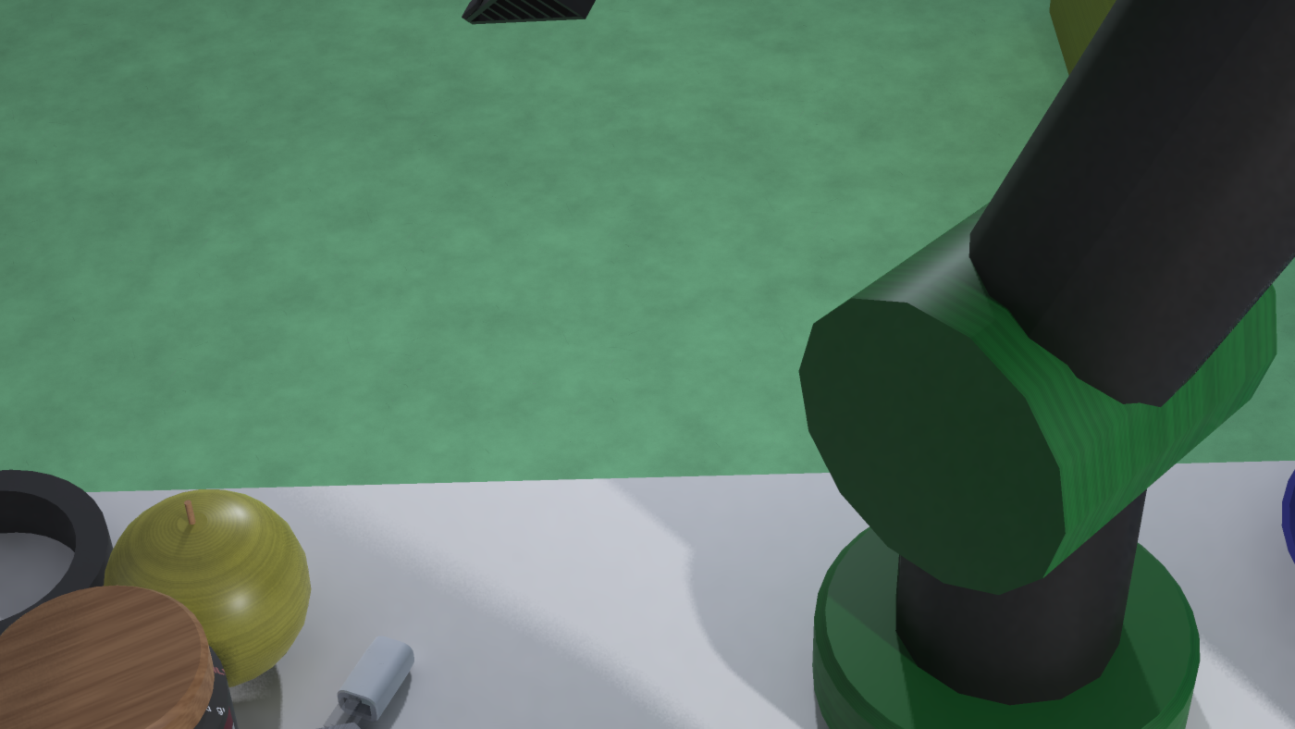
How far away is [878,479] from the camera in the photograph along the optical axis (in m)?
0.68

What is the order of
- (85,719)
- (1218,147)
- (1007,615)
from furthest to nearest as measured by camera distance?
(1007,615)
(85,719)
(1218,147)

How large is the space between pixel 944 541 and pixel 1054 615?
61mm

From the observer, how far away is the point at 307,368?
7.407 feet

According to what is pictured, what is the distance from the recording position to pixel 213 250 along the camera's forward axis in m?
2.43

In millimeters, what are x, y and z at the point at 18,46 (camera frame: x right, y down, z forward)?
(-844, -426, 2785)

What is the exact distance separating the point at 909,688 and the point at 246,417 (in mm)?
1549

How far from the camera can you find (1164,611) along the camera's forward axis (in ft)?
2.51

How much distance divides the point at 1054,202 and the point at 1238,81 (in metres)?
0.08

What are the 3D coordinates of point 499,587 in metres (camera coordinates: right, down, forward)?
(-0.059, 0.089, 0.831)

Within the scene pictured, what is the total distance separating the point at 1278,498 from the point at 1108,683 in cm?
16.4

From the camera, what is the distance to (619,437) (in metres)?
2.16

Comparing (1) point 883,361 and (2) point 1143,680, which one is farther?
(2) point 1143,680

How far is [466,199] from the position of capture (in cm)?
249.1

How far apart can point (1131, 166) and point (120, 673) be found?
0.34 m

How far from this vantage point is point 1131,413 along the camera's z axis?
63.2cm

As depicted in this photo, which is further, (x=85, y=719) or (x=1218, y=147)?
(x=85, y=719)

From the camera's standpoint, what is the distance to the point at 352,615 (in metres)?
0.82

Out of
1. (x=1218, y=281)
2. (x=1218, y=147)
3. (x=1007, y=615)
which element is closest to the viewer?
(x=1218, y=147)

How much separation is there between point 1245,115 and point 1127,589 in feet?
0.82

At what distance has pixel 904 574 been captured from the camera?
2.418 feet

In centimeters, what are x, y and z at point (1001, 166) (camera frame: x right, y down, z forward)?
(42.8, -23.9, 251.3)

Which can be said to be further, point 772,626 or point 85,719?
point 772,626
